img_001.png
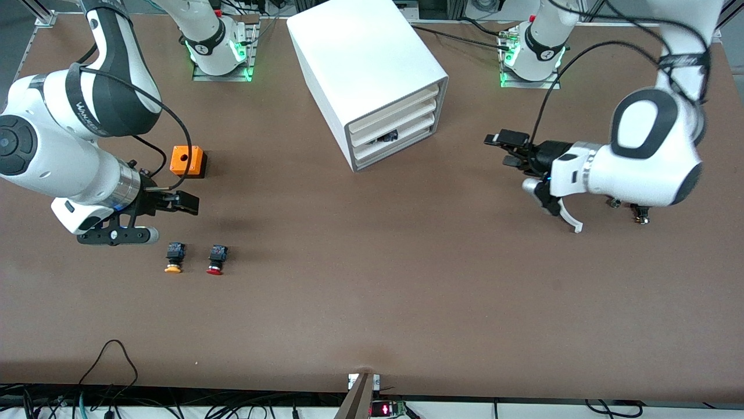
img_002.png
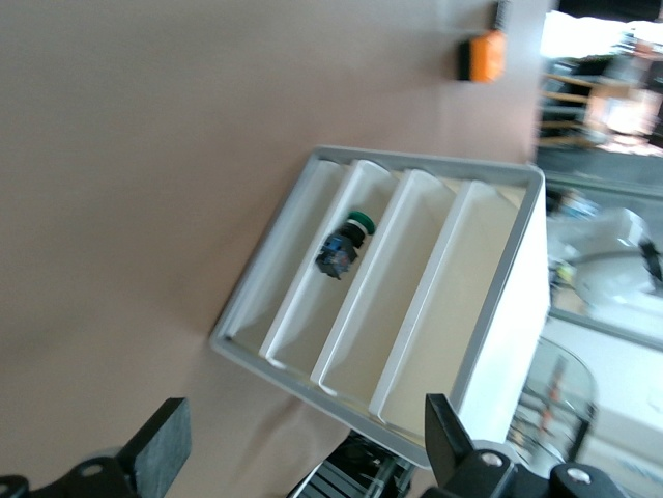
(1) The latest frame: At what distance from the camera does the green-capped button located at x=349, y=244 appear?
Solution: 45.8cm
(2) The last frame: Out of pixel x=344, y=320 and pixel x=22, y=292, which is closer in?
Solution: pixel x=22, y=292
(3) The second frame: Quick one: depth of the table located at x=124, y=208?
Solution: 36.2cm
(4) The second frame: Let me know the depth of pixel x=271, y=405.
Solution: 60.6cm
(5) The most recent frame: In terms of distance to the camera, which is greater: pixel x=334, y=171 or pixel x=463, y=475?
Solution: pixel x=334, y=171
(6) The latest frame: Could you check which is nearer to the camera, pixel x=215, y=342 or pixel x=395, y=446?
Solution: pixel x=395, y=446
